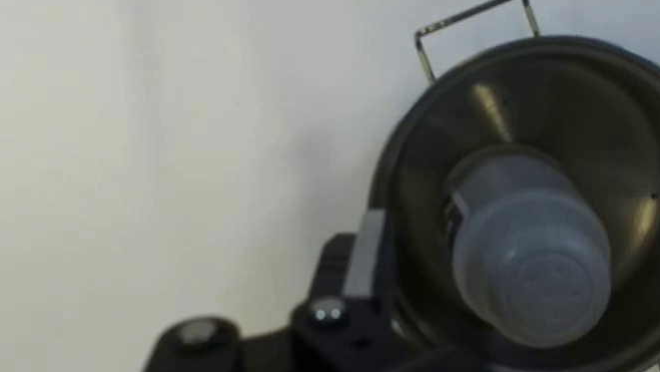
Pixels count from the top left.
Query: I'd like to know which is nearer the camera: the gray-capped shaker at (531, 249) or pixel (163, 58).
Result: The gray-capped shaker at (531, 249).
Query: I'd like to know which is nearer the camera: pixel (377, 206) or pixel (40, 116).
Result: Pixel (377, 206).
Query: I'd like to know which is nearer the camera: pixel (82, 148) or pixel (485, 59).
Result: Pixel (485, 59).
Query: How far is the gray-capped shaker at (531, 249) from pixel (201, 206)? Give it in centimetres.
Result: About 11.9 centimetres.
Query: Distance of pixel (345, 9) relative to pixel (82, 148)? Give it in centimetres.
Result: About 9.2 centimetres.
